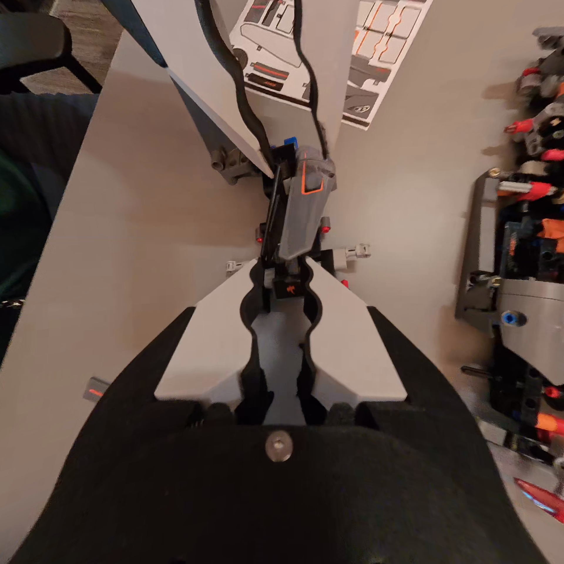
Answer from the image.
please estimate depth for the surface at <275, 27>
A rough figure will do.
Roughly 20 centimeters from the viewpoint.

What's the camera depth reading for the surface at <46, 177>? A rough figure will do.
Approximately 28 centimeters.

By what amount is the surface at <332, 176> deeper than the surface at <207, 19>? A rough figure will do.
It's 5 centimeters deeper.

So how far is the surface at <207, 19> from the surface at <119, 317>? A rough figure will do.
roughly 20 centimeters

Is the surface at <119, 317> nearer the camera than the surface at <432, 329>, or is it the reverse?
The closer one is the surface at <432, 329>.

